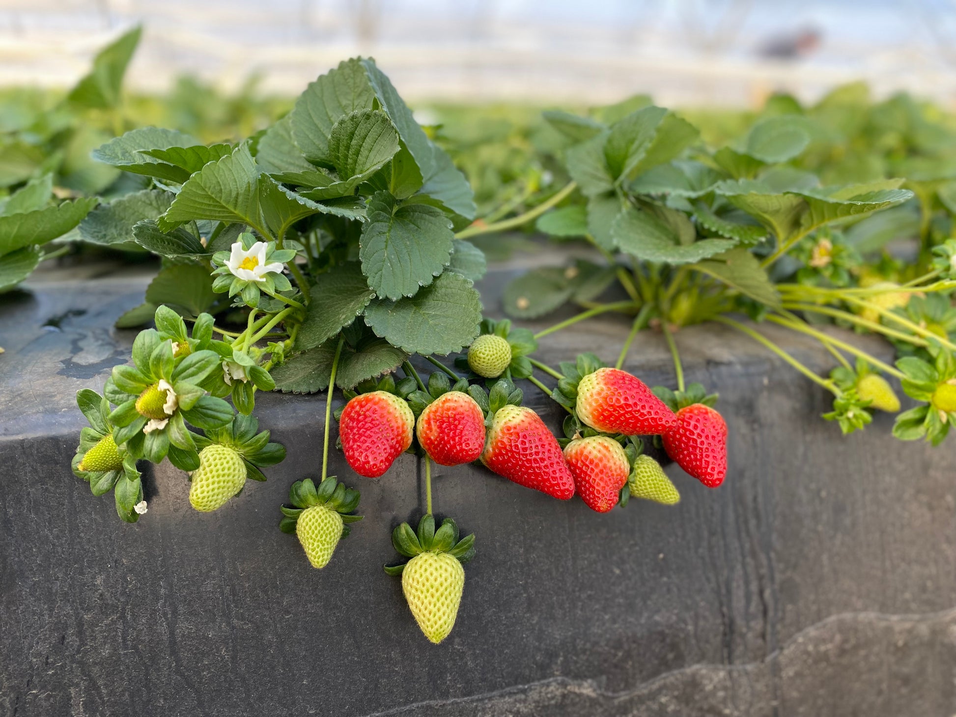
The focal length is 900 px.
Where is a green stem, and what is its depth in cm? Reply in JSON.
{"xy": [330, 408], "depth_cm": 38.4}
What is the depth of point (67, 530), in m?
0.366
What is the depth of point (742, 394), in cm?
48.0
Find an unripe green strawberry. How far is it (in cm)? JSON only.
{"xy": [319, 516], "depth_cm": 36.0}
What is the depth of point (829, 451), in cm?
50.0
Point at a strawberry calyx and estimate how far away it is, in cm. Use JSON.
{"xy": [430, 541], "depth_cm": 37.8}
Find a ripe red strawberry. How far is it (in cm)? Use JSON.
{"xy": [621, 404], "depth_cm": 38.4}
